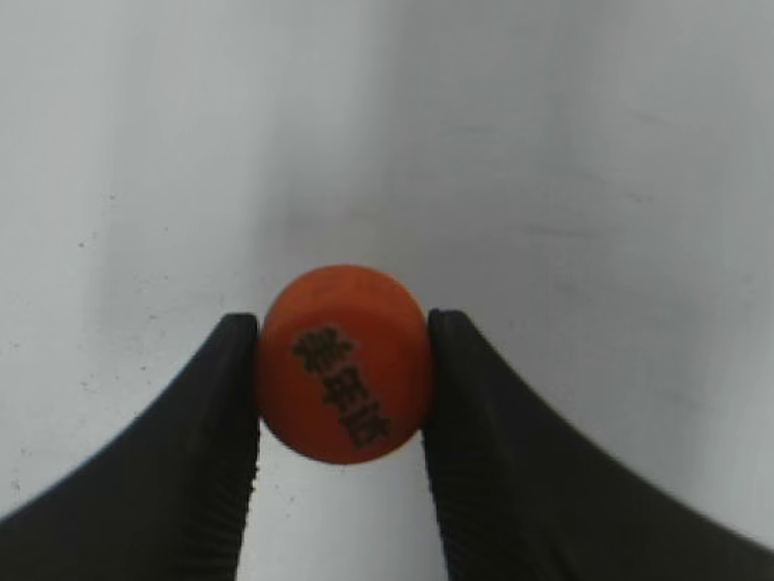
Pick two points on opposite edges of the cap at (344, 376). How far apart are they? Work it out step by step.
Physical size ≈ 3.3 cm
Opposite edges: (344, 265), (344, 464)
Size in pixels = 464 − 265 = 199 px
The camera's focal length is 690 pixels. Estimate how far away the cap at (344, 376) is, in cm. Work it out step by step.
Depth = focal length × physical size ÷ size in pixels = 690 × 3.3 ÷ 199 = 11.4 cm
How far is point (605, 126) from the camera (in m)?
0.15
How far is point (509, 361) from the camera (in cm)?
15.0
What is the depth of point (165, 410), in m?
0.09
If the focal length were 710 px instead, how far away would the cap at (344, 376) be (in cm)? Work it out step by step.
Depth = focal length × physical size ÷ size in pixels = 710 × 3.3 ÷ 199 = 11.8 cm
